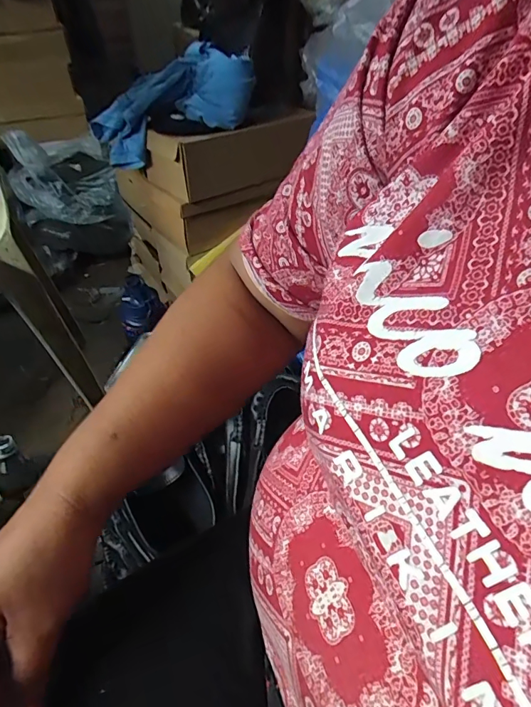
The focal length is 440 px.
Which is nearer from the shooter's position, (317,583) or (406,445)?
(406,445)

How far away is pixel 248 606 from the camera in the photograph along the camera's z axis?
0.925ft

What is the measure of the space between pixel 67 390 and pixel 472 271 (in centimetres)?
100.4

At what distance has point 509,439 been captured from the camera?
125 millimetres

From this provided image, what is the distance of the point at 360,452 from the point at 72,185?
4.774ft

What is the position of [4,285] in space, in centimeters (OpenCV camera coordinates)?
(-44.0, -11.5, 75.0)

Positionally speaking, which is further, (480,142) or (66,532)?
(66,532)

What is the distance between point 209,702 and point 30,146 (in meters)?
1.45

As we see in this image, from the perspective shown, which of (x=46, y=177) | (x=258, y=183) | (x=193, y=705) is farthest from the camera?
(x=46, y=177)

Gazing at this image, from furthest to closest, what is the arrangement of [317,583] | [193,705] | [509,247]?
[193,705]
[317,583]
[509,247]

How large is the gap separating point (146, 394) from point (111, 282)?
124.3 centimetres

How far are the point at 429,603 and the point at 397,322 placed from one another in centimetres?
8.8

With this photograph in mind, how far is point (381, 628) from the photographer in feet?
0.54

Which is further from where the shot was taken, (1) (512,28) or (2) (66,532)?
(2) (66,532)

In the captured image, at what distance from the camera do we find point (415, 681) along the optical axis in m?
0.15

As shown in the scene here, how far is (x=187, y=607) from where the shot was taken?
0.29 meters

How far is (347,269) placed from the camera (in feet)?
0.61

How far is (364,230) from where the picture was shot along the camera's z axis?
7.36 inches

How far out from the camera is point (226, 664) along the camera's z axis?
0.26 m

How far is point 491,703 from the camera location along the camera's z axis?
114 mm

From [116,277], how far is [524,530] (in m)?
1.48

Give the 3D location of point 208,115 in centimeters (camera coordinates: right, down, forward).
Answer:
(-10.2, -42.5, 79.3)

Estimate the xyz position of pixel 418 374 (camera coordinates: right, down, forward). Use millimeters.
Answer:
(50, 7, 145)
